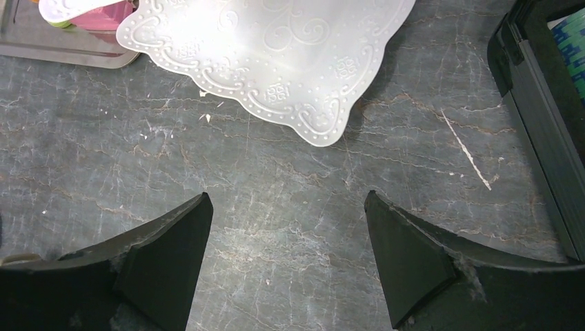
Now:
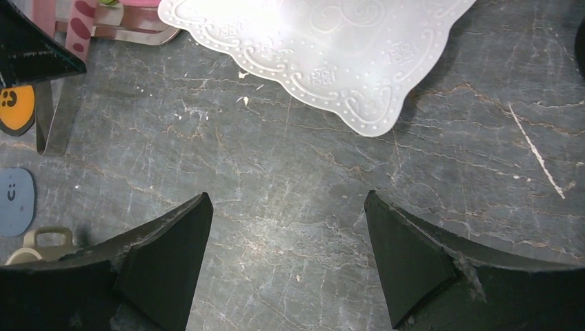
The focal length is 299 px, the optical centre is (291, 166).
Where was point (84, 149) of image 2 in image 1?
[50, 174]
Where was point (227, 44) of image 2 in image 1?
[186, 65]
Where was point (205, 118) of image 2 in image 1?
[170, 136]
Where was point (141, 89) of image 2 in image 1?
[104, 112]
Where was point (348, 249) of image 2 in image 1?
[311, 251]
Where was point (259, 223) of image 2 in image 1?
[228, 233]
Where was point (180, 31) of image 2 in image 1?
[140, 54]
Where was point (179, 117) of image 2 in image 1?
[145, 137]
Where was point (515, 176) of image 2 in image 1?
[451, 173]
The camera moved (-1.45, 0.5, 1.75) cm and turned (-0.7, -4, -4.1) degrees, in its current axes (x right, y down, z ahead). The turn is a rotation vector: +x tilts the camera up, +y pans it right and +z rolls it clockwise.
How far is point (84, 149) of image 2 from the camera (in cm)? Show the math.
In image 1: (50, 174)
Lens distortion: small
Corrected for the turn = (50, 174) rotated by (0.7, 4, 4.1) degrees = (83, 154)
Shift in y = 154 - 149 = 5 px, too small to triangulate
Estimated depth ≈ 33.0 cm
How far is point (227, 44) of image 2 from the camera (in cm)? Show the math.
In image 1: (186, 65)
Lens distortion: small
Corrected for the turn = (186, 65) rotated by (0.7, 4, 4.1) degrees = (216, 57)
Shift in y = 57 - 44 = 13 px
Pixels from centre = 57 - 166 = -109 px
Depth = (focal length · move down - pixels from centre · move ahead) / shift = (299 · 0.5 - (-109) · 1.75) / 13 = (149.5 - (-190.75)) / 13 = 340.25 / 13 = 26.2 cm
